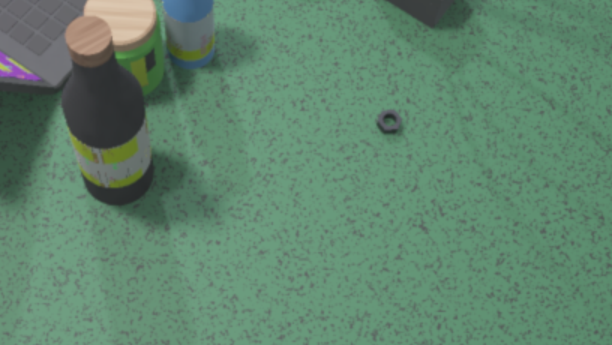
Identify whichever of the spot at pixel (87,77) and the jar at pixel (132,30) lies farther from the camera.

The jar at pixel (132,30)

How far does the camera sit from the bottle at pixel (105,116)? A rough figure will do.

30 inches

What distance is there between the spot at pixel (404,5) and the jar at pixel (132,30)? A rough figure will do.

11 inches

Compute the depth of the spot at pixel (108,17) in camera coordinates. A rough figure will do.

34 inches

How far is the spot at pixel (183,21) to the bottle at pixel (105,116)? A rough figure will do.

6 inches

